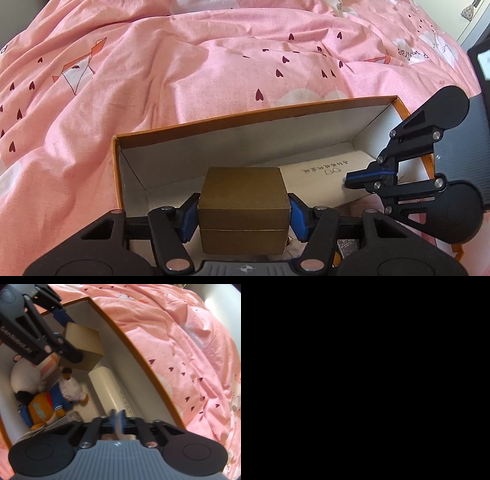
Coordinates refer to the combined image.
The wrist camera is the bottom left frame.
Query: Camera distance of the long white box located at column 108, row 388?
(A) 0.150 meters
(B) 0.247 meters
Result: (A) 0.150 meters
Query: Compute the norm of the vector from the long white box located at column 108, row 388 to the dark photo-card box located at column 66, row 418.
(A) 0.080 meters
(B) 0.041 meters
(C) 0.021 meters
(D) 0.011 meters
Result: (A) 0.080 meters
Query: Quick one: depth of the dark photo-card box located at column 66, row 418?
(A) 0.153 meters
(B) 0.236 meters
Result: (A) 0.153 meters
